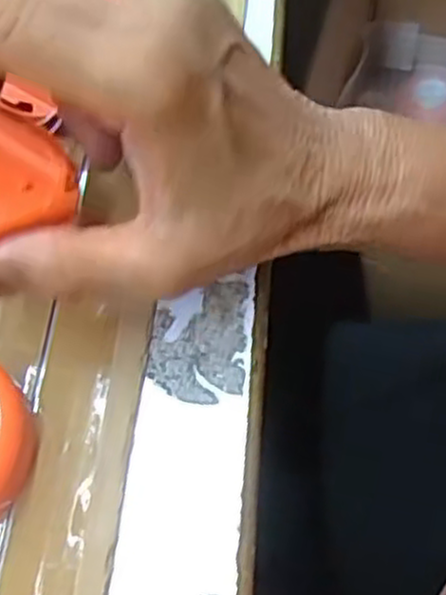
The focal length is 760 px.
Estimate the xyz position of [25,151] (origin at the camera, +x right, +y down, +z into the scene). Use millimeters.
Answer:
(-70, -51, 276)

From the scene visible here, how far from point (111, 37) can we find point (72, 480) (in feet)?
0.464

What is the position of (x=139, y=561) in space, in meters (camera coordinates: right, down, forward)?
(-0.028, 0.087, 0.247)

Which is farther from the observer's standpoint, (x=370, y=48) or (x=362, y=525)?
(x=370, y=48)

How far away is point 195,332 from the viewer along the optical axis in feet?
0.922

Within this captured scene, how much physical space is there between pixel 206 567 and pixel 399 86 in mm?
722

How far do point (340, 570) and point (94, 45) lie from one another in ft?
0.965

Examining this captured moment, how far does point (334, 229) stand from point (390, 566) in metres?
0.211

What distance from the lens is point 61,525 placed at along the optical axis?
25.0 cm

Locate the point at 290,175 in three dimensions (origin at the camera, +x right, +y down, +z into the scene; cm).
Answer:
(2.2, -4.0, 25.1)

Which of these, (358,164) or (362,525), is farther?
(362,525)

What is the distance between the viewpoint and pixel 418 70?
85.8cm

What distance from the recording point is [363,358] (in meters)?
0.405

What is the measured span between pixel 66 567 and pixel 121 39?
0.164 meters

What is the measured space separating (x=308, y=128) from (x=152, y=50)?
65 millimetres

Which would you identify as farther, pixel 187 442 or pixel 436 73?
pixel 436 73

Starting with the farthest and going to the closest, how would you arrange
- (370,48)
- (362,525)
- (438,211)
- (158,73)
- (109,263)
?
(370,48), (362,525), (438,211), (109,263), (158,73)

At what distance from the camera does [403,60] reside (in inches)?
33.59

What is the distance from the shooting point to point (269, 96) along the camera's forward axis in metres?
0.256

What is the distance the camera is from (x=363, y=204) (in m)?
0.266

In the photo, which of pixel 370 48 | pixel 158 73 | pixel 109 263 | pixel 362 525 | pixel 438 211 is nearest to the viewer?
pixel 158 73

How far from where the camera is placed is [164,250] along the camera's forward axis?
244 millimetres

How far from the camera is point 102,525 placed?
0.249 metres
